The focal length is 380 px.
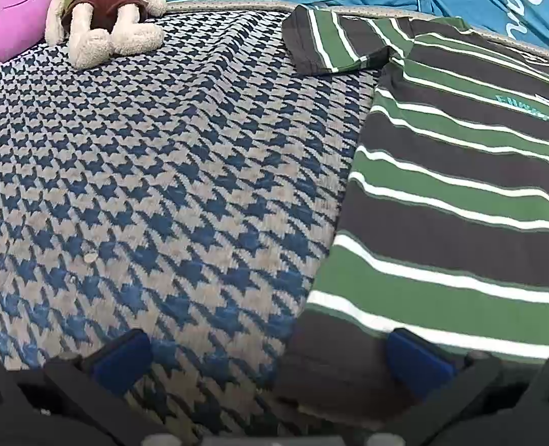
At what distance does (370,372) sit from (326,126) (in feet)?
0.59

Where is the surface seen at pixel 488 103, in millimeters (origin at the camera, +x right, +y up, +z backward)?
(196, 113, -296)

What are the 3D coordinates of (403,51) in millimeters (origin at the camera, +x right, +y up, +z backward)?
(134, 181, -351)

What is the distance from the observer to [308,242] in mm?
188

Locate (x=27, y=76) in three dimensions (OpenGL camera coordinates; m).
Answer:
(-0.293, 0.179, -0.357)

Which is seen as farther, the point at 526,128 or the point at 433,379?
the point at 526,128

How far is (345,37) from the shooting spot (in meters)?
0.38

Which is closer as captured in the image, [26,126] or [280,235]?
[280,235]

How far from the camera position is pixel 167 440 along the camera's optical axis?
5.8 cm

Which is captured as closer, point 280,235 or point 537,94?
point 280,235

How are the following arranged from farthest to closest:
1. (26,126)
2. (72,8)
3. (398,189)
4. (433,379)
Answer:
1. (72,8)
2. (26,126)
3. (398,189)
4. (433,379)

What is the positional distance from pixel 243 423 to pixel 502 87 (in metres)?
0.38

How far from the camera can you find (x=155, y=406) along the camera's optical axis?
0.457 ft

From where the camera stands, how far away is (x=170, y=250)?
188 mm

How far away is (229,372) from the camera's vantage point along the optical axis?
0.15m

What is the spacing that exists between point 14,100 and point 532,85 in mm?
562

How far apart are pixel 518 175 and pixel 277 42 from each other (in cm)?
28.3

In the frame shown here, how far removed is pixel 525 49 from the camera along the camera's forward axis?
1.413ft

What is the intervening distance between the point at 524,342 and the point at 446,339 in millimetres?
43

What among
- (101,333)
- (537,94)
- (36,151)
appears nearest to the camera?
(101,333)

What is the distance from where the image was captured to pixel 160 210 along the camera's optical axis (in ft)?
0.67

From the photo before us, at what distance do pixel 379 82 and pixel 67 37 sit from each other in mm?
419

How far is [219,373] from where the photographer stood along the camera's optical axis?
14.7cm
